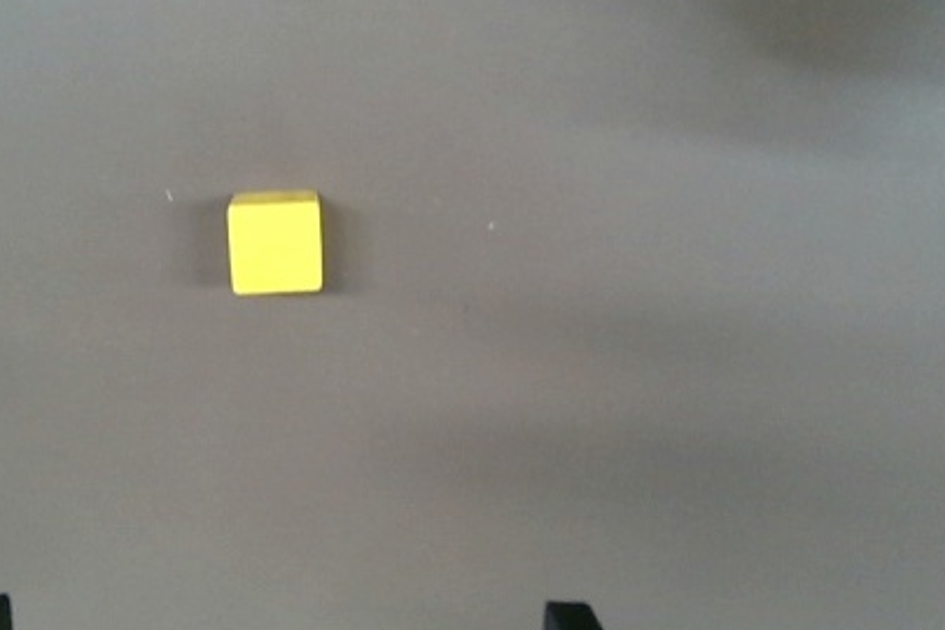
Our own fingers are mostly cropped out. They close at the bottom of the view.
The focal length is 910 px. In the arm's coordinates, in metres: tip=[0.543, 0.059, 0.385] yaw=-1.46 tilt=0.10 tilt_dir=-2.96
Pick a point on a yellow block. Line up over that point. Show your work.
Yellow block: at (276, 250)
Where the gripper would land: (316, 273)
Error right in the picture ≈ -0.022 m
Error up in the picture ≈ 0.013 m
Picture right, in the arm's axes = (cos(yaw), sin(yaw)) = (cos(-1.46), sin(-1.46)) = (0.111, -0.994)
Picture up, in the arm's axes = (-sin(yaw), cos(yaw)) = (0.994, 0.111)
Move = error right × picture right + error up × picture up = -0.022 × (0.111, -0.994) + 0.013 × (0.994, 0.111) = (0.010, 0.023) m
Target = tip + move = (0.543, 0.059) + (0.010, 0.023) = (0.553, 0.082) m
Distance to move = √(0.010² + 0.023²) = 0.025 m
Lined up before the move (within 0.02 m)? 0.025 ≥ 0.02, so no
